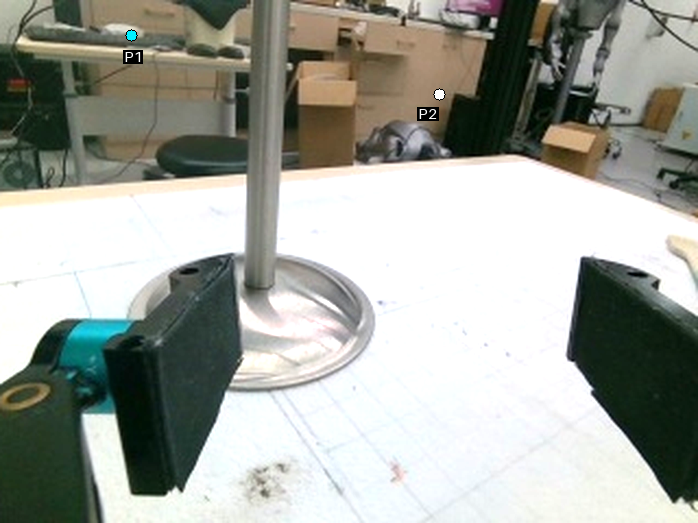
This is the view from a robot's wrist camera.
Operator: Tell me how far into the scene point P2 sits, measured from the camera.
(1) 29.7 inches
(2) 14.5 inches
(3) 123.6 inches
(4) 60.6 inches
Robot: 3
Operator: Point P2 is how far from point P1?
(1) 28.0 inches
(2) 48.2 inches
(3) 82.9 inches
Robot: 3
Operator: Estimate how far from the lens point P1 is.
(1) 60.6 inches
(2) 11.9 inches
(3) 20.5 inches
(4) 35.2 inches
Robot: 1
